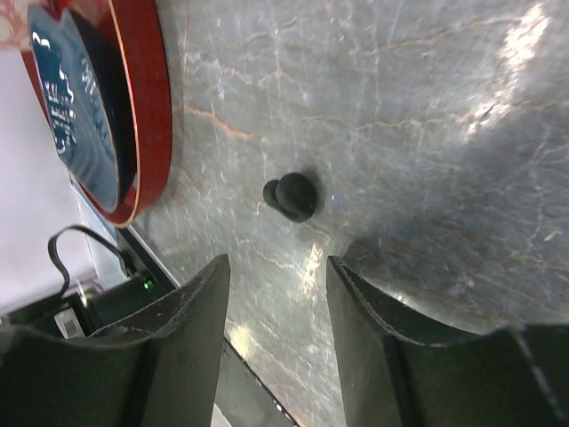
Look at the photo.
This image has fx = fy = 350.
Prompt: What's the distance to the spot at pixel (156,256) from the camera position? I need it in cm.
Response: Approx. 35.1cm

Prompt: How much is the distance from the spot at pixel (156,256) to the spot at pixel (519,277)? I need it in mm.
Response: Approx. 320mm

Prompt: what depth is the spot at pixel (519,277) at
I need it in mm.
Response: Approx. 98mm

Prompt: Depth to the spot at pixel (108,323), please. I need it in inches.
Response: Approx. 12.1in

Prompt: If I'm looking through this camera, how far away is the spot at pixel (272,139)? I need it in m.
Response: Approx. 0.157m

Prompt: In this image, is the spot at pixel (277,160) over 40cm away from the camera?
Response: No

